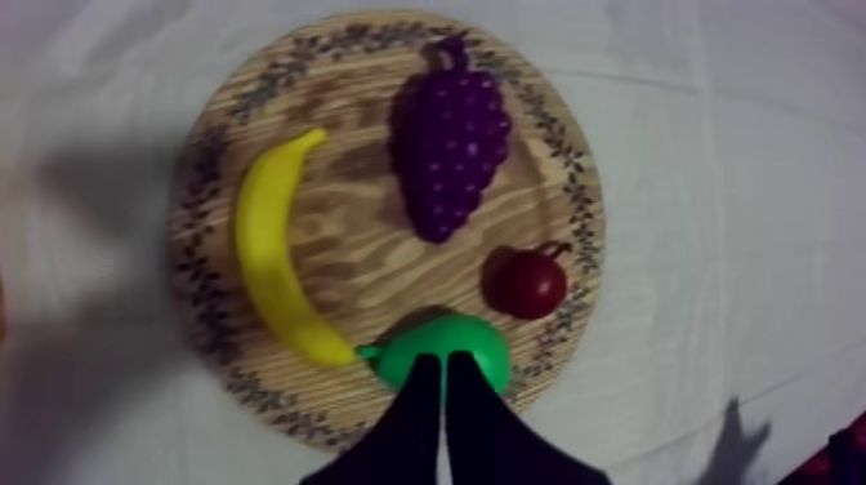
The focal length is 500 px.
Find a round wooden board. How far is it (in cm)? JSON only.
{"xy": [322, 80], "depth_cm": 33.8}
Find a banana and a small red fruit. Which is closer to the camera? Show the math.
Banana: pixel (293, 319), depth ~ 30.9 cm
Small red fruit: pixel (530, 280), depth ~ 34.8 cm
Comparison: 30.9 < 34.8
Closer: banana
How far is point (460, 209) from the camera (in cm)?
33.9
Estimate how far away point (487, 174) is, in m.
0.340
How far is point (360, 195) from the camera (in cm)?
35.0
